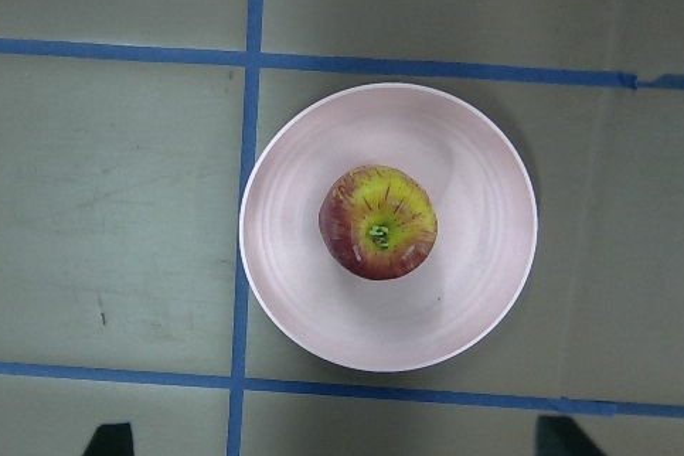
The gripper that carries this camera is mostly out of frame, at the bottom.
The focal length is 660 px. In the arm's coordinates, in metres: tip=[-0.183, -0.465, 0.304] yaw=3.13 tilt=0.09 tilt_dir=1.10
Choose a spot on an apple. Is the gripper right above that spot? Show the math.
Apple: at (377, 224)
Going straight down, the gripper lands at: (314, 201)
Error right in the image ≈ 0.037 m
Error up in the image ≈ -0.002 m
Image right, in the arm's axes = (cos(yaw), sin(yaw)) = (cos(3.13), sin(3.13)) = (-1.000, 0.012)
Image up, in the arm's axes = (-sin(yaw), cos(yaw)) = (-0.012, -1.000)
Move = error right · image right + error up · image up = 0.037 · (-1.000, 0.012) + (-0.002) · (-0.012, -1.000) = (-0.037, 0.002) m
Target = tip + move = (-0.183, -0.465) + (-0.037, 0.002) = (-0.220, -0.463) m
Distance to move = √((-0.037)² + 0.002²) = 0.037 m
Lined up (within 0.02 m)? 0.037 ≥ 0.02, so no
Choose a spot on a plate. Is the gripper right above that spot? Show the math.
Plate: at (475, 296)
Going straight down, the gripper lands at: (314, 201)
Error right in the image ≈ 0.114 m
Error up in the image ≈ -0.067 m
Image right, in the arm's axes = (cos(yaw), sin(yaw)) = (cos(3.13), sin(3.13)) = (-1.000, 0.012)
Image up, in the arm's axes = (-sin(yaw), cos(yaw)) = (-0.012, -1.000)
Move = error right · image right + error up · image up = 0.114 · (-1.000, 0.012) + (-0.067) · (-0.012, -1.000) = (-0.113, 0.068) m
Target = tip + move = (-0.183, -0.465) + (-0.113, 0.068) = (-0.296, -0.397) m
Distance to move = √((-0.113)² + 0.068²) = 0.132 m
Lined up (within 0.02 m)? 0.132 ≥ 0.02, so no
